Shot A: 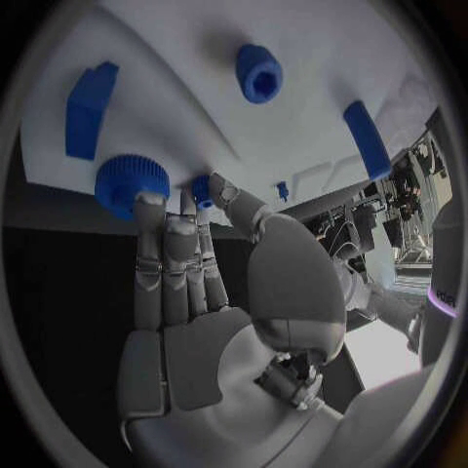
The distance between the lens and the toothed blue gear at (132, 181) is 70mm.
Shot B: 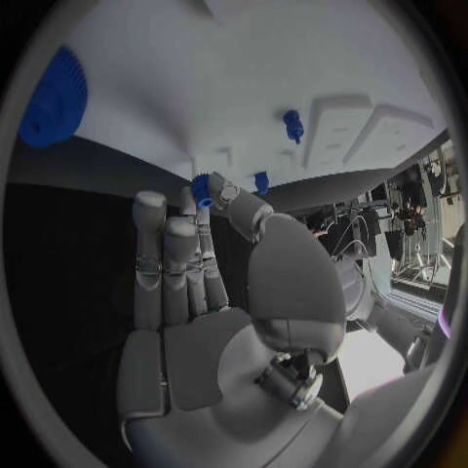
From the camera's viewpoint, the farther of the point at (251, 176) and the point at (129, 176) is the point at (251, 176).
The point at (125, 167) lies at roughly 120mm from the camera.
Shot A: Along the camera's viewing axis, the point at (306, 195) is 233mm out.
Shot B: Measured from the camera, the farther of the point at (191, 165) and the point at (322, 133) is the point at (191, 165).
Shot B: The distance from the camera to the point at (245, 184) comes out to 231mm.
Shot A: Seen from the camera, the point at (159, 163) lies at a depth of 84mm.
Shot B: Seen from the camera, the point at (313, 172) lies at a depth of 189mm.
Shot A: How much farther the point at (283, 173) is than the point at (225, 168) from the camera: 30mm.
